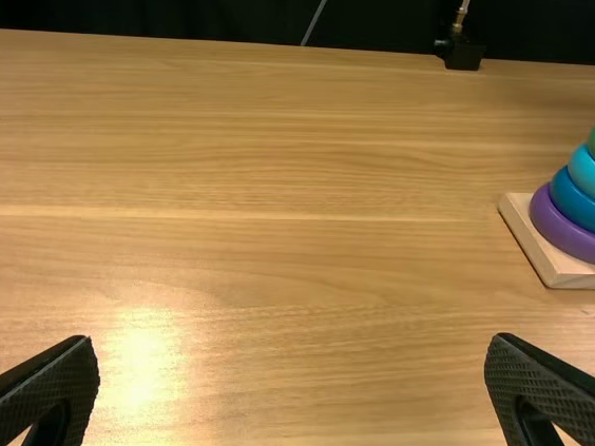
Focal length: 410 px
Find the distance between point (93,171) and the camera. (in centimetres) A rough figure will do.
33 centimetres or so.
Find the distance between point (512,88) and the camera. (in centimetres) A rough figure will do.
53 centimetres or so.
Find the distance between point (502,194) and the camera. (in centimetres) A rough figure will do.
36 centimetres or so.
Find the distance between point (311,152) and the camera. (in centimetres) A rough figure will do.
38 centimetres or so.
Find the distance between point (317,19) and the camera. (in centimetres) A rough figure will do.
57 centimetres or so.
